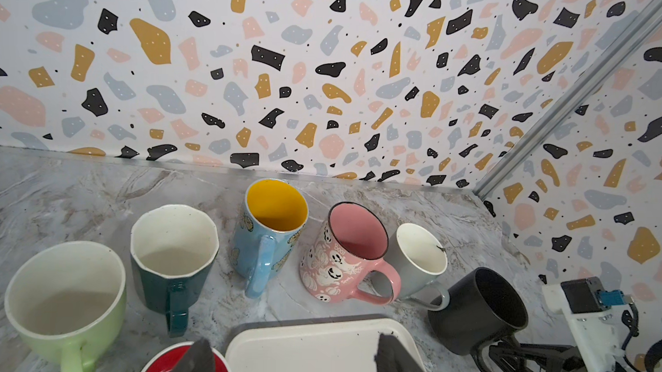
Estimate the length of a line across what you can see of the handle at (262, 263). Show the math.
Real span ≈ 7.3 cm
Opposite edges: (253, 298), (271, 235)
Span in pixels = √((271 − 253)² + (298 − 235)²) = 66 px
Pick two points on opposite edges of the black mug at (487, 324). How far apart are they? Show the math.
Real span ≈ 11.3 cm
Opposite edges: (461, 355), (516, 292)
Span in pixels = √((516 − 461)² + (355 − 292)²) = 84 px
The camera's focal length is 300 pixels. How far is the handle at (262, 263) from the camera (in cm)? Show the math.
Distance = focal length × real span / span in pixels = 300 × 7.3 / 66 = 33.2 cm
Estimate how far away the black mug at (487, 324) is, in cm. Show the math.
Distance = focal length × real span / span in pixels = 300 × 11.3 / 84 = 40.4 cm
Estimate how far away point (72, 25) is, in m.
0.372
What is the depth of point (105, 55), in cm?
40.5
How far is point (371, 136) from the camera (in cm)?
62.7
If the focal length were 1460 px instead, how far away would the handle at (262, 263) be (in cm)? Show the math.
Distance = focal length × real span / span in pixels = 1460 × 7.3 / 66 = 161.5 cm
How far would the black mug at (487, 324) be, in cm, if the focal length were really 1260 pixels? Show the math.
Distance = focal length × real span / span in pixels = 1260 × 11.3 / 84 = 169.5 cm
